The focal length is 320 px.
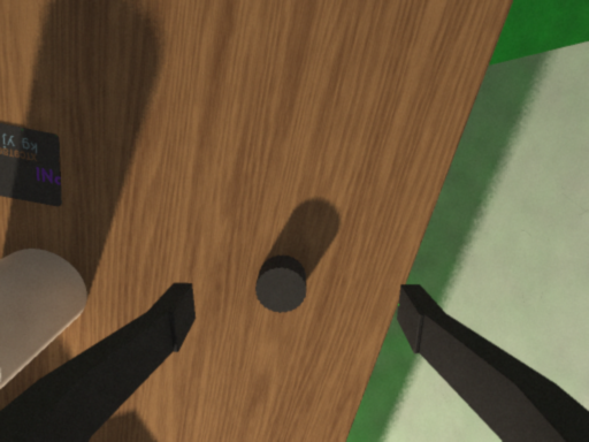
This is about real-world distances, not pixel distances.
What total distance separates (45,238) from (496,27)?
352 mm

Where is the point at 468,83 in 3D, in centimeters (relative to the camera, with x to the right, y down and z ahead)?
(11.5, -9.1, 21.2)

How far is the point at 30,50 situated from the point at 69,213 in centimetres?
11.1

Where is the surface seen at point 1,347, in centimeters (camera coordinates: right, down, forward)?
(-17.4, 7.5, 19.1)

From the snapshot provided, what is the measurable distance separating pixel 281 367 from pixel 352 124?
0.707ft

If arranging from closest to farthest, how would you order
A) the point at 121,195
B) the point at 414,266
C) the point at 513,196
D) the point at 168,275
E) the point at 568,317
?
the point at 121,195 < the point at 168,275 < the point at 568,317 < the point at 513,196 < the point at 414,266

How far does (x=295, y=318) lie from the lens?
0.273 metres

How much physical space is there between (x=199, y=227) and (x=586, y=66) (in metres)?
0.523

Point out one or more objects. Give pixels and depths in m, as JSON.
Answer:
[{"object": "cap", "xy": [281, 283], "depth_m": 0.237}]

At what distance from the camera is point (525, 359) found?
16.30 inches

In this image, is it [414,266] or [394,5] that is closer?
[394,5]

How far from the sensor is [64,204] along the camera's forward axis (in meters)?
0.243

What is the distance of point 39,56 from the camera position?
0.211 metres

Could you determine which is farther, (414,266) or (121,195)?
(414,266)

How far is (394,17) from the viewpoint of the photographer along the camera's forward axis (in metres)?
0.201

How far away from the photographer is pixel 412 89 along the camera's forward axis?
0.701ft

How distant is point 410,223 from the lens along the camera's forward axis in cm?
24.4

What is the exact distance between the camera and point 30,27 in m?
0.205
